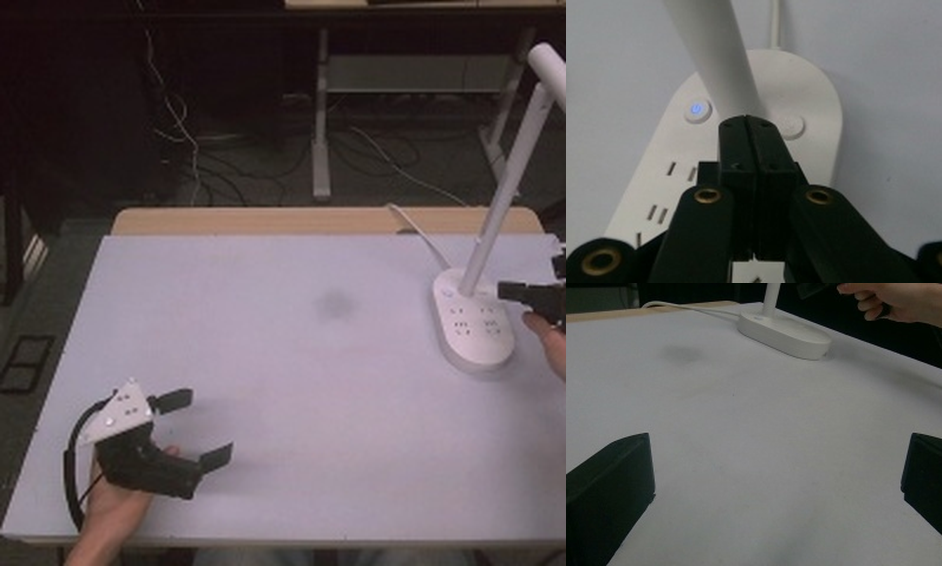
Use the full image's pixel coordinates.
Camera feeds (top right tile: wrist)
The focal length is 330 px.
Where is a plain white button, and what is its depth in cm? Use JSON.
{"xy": [791, 124], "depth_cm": 16.3}
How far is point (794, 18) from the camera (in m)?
0.241
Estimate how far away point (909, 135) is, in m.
0.173
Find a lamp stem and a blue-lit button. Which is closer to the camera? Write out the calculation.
Lamp stem: pixel (699, 14), depth ≈ 10.5 cm
Blue-lit button: pixel (698, 109), depth ≈ 18.4 cm
Comparison: 10.5 < 18.4
Closer: lamp stem
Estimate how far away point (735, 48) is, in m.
0.124
